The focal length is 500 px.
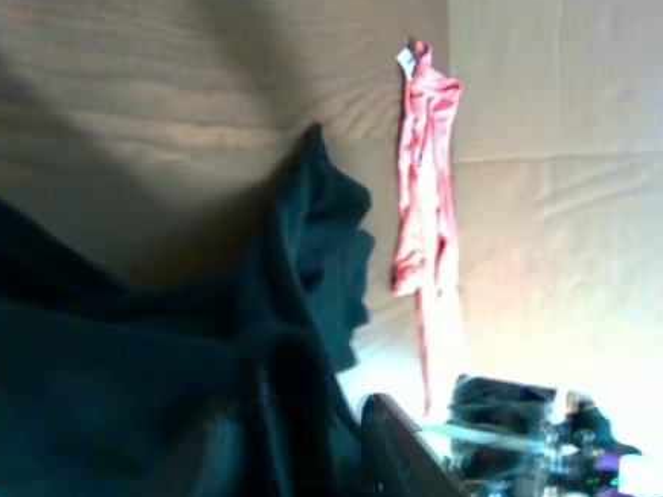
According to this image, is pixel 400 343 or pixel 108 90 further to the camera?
pixel 400 343

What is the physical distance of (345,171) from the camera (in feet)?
1.804

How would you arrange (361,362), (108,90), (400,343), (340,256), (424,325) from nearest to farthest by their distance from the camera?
(108,90), (340,256), (361,362), (400,343), (424,325)

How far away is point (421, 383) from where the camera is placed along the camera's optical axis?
2.634ft

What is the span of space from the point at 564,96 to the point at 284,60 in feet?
1.755

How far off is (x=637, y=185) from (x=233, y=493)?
0.845 meters

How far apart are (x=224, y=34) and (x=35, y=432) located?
31.4 centimetres

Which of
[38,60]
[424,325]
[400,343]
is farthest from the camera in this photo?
[424,325]

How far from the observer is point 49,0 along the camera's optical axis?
25.2 centimetres

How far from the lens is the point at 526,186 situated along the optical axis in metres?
0.839

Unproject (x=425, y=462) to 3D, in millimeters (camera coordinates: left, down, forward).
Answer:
(-12, 28, 66)

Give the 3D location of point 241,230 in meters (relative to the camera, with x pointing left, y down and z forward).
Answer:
(0.073, -0.014, 0.400)

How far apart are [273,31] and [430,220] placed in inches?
16.30

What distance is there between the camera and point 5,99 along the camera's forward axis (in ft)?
0.773

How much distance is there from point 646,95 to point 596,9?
14.5 cm

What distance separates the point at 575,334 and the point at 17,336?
866 mm

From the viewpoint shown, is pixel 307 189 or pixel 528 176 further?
pixel 528 176

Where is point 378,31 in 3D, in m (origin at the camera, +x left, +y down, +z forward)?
(-0.057, -0.267, 0.608)

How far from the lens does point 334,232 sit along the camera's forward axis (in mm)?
505

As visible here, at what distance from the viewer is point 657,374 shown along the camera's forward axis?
0.805m

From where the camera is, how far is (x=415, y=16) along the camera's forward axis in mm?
711

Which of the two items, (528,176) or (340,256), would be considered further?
(528,176)

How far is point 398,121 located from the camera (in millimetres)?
673
